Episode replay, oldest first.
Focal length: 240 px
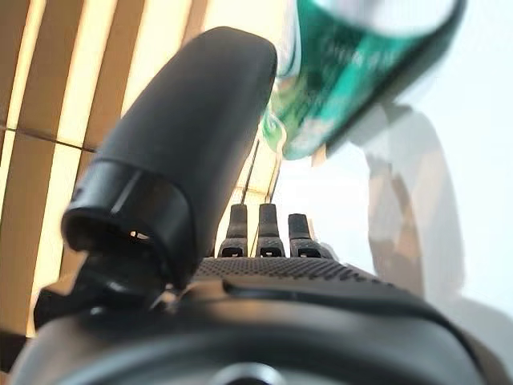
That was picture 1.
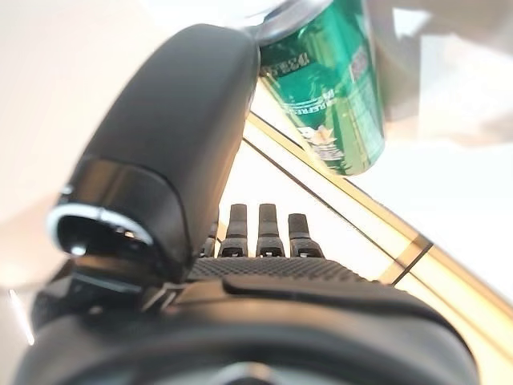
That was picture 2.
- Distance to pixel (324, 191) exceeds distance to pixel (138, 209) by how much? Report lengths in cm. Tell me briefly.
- The range offset of pixel (324, 191) beyond pixel (138, 209) is 46.2 cm.
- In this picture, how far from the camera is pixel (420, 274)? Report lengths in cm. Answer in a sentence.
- The distance from the camera to pixel (420, 274) comes out to 42.3 cm.
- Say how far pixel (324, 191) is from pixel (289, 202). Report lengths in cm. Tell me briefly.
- The distance from pixel (324, 191) to pixel (289, 202) is 7.8 cm.
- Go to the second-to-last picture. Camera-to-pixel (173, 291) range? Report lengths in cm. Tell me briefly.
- From the lens, pixel (173, 291) is about 5.7 cm away.
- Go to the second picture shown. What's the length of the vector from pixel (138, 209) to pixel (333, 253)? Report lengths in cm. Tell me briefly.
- The distance of pixel (138, 209) from pixel (333, 253) is about 51.4 cm.
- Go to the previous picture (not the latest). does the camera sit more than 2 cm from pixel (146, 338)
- yes
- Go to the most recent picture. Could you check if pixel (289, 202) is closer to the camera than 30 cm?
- no
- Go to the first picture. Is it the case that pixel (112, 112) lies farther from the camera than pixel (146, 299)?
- yes
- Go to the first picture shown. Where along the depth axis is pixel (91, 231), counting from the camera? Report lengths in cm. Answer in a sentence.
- The distance from the camera to pixel (91, 231) comes out to 5.3 cm.
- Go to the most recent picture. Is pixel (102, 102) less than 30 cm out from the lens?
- no
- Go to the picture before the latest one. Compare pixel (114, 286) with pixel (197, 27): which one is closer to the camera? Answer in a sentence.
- The nearer to the camera, of pixel (114, 286) and pixel (197, 27), is pixel (114, 286).
